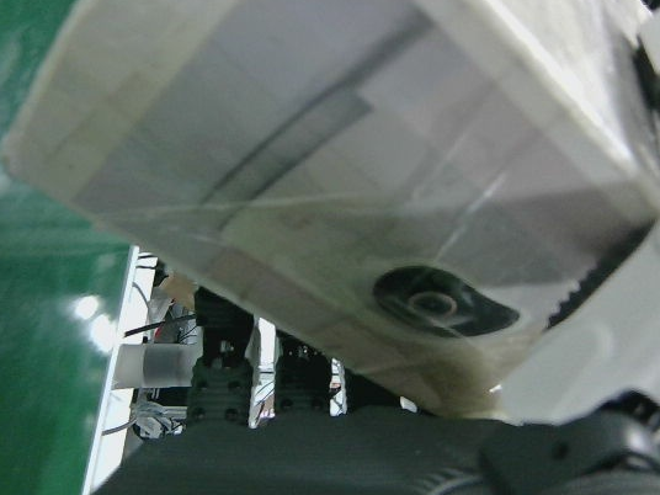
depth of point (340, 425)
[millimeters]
Around 88 mm
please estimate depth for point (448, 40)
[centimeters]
Around 7.7 cm
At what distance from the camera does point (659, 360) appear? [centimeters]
Around 7.6 cm
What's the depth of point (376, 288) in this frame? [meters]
Around 0.114 m
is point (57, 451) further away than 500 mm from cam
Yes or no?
No
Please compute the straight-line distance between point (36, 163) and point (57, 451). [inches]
Around 6.8 in
